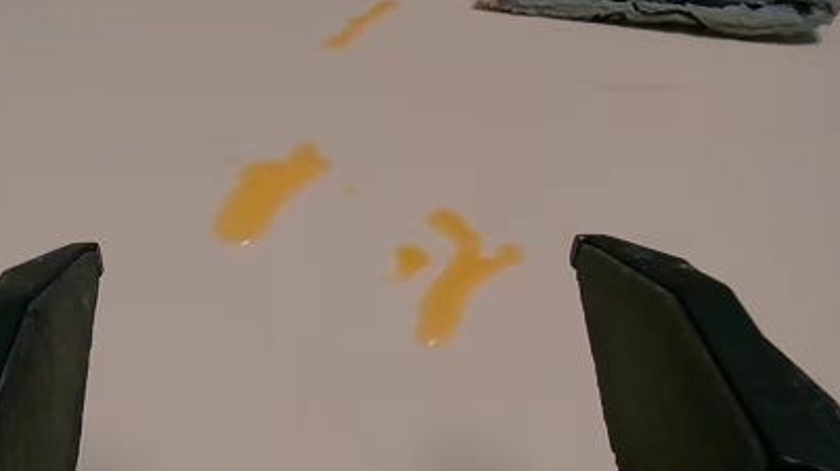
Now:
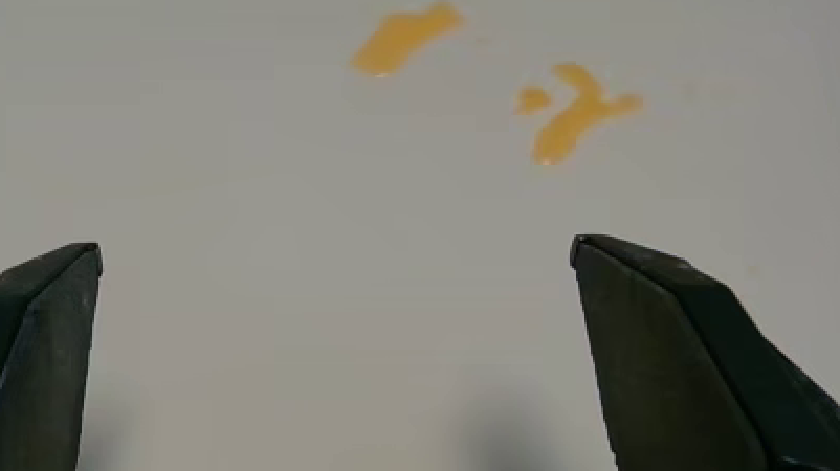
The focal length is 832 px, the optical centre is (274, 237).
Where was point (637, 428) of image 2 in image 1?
on the gripper
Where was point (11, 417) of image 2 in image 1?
on the gripper
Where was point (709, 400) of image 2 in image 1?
on the gripper
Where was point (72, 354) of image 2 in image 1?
on the gripper
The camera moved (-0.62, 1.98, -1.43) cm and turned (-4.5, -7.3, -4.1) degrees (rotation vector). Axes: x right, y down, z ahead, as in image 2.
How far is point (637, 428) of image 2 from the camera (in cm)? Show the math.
In image 1: it moves with the camera, so can't triangulate
Depth ≈ 10.4 cm
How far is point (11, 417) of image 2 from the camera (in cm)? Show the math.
In image 1: it moves with the camera, so can't triangulate
Depth ≈ 8.4 cm
